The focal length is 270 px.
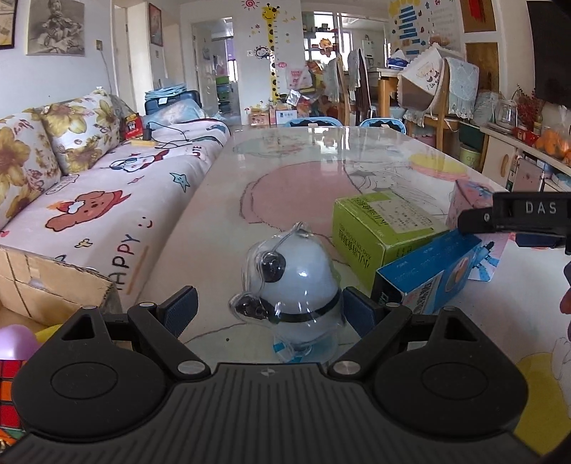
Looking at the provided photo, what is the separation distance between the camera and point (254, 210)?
307mm

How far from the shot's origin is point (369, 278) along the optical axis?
185mm

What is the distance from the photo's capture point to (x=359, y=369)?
58mm

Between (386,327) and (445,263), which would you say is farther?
(445,263)

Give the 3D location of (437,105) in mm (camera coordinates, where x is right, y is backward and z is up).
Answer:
(1133, -1412, 819)

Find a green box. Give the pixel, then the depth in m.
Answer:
(378,228), 0.187 m

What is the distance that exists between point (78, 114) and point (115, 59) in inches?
41.74

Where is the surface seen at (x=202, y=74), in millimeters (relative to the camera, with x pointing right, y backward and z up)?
(-1080, -3595, 2385)

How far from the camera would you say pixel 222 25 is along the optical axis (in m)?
3.301

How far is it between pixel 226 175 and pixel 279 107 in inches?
134.91

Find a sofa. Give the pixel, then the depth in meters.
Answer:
(107,186), 0.710 meters

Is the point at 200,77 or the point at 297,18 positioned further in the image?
the point at 200,77

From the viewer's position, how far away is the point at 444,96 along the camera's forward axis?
129.2 centimetres

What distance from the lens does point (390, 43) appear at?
2355mm

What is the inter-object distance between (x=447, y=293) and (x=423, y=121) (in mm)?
1880

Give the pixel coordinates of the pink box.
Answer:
(468, 203)

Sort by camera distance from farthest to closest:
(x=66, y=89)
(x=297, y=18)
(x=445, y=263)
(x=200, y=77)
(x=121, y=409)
(x=200, y=77) > (x=297, y=18) > (x=66, y=89) > (x=445, y=263) > (x=121, y=409)

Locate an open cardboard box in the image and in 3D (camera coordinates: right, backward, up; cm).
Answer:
(50, 282), at (-16.3, -14.3, -4.2)

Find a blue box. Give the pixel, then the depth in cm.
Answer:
(428,275), 14.0 cm

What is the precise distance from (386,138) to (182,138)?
94.5cm

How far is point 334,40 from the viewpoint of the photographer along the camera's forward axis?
359.6cm

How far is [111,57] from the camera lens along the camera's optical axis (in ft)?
4.479
